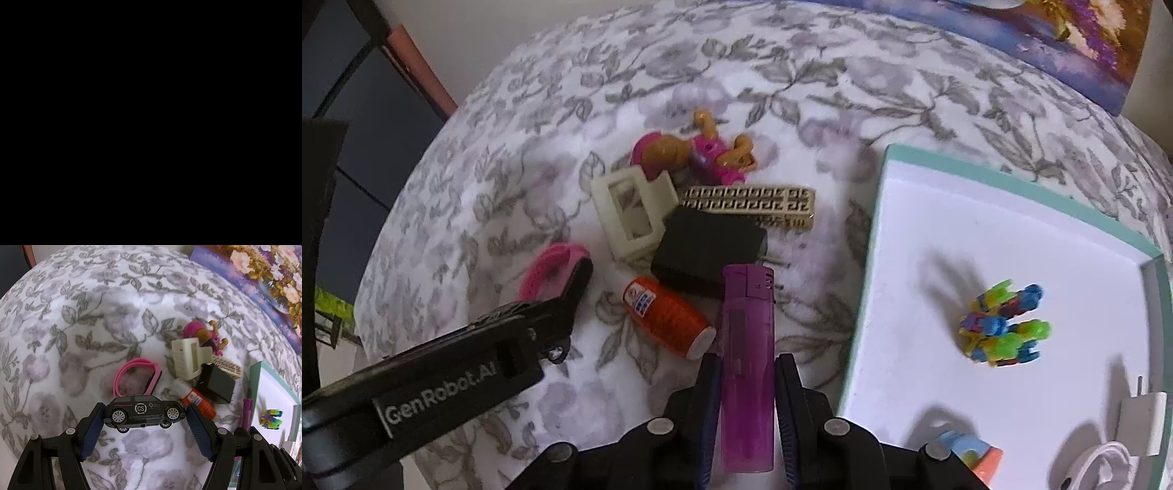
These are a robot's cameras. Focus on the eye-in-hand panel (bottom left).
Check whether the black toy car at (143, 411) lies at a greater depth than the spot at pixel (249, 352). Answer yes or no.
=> no
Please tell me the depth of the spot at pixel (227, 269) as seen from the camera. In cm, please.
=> 28.7 cm from the camera.
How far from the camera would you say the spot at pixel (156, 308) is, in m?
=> About 0.220 m.
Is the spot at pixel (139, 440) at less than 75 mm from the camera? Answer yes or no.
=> no
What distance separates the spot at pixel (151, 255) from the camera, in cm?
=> That's 29.3 cm.
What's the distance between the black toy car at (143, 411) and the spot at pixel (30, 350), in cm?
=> ~21.9 cm
